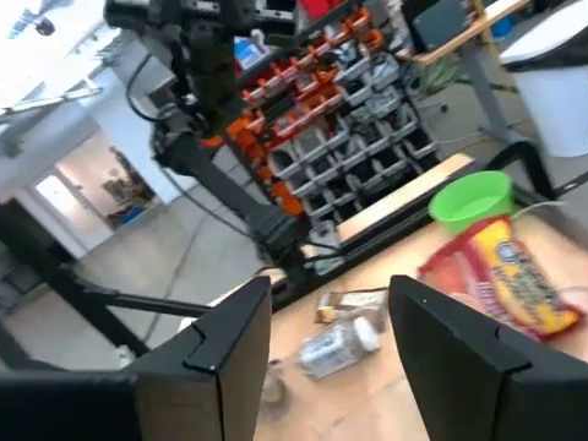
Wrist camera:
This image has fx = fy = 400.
Tell me how far into the scene the point at (x=124, y=165) sits, measured from the camera.
Answer: approximately 16.7 ft
which of the point at (x=196, y=292) and the point at (x=96, y=218) does the camera see from farther away
Answer: the point at (x=96, y=218)
What's the depth of the point at (x=357, y=184) in this frame?
Answer: approximately 7.7 ft
Which of these two is further from the camera: the point at (x=326, y=83), the point at (x=90, y=99)?
Answer: the point at (x=90, y=99)
